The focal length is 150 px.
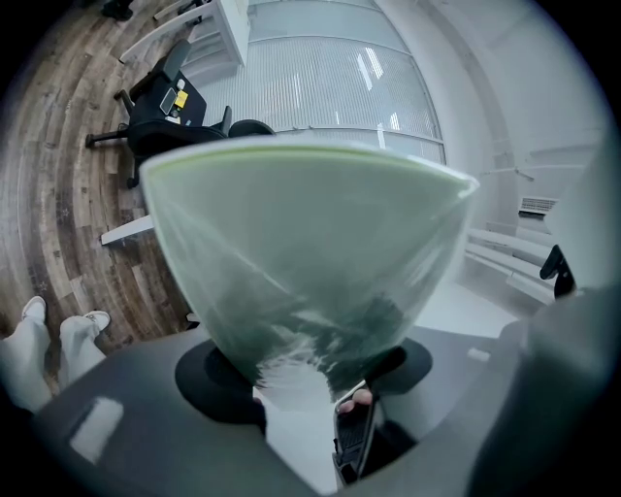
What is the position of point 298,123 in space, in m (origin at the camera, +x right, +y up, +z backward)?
(-0.068, 0.814, -0.805)

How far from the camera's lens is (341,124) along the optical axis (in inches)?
32.23

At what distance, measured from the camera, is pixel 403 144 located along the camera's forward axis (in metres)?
0.870

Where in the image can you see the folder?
(302, 243)

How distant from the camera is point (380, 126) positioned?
2.717 feet

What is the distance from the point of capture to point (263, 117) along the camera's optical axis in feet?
2.549

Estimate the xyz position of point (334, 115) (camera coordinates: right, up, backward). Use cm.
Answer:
(17.6, 90.3, -79.9)

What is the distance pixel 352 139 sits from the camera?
2.809ft

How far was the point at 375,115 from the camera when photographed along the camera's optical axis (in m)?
0.808

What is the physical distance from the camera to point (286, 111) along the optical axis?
777mm

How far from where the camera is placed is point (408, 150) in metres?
0.884
